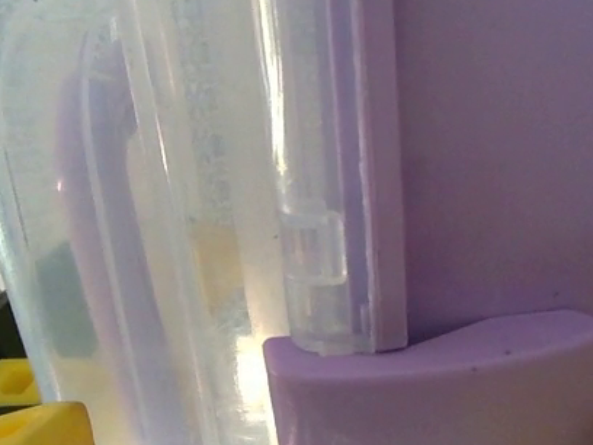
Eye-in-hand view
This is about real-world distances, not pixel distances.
A straight line from the spot at (484,183) to the spot at (122,239) would be 2.4 inches long.
The camera is separated from the spot at (316,159) by 2.9 inches.
In this image, the depth of the spot at (122,239) is roughly 4.0 inches.
The scene depth at the spot at (419,191) is 3.0 inches.
The distance from the spot at (486,61) to the spot at (380,343) is 1.6 inches.
Relative to the camera, the spot at (554,130) sits at a depth of 2.9 inches.
The spot at (380,343) is at a depth of 3.2 inches.
